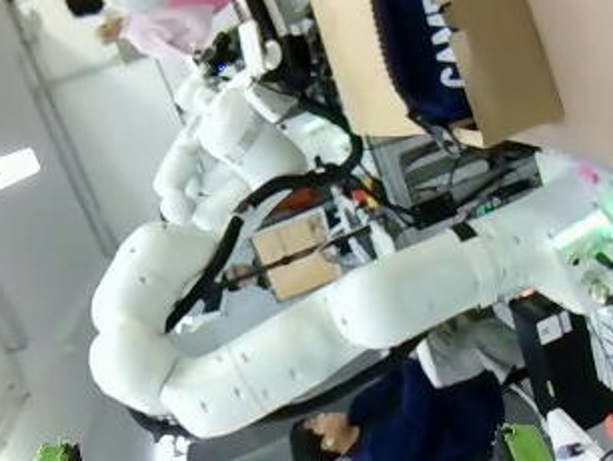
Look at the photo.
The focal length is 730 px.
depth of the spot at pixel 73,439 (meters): 3.6
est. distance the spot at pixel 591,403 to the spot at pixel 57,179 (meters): 4.0
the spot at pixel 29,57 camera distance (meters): 5.3
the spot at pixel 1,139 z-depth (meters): 4.3
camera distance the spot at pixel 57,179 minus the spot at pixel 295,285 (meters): 1.9
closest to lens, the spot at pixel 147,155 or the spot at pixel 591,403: spot at pixel 591,403
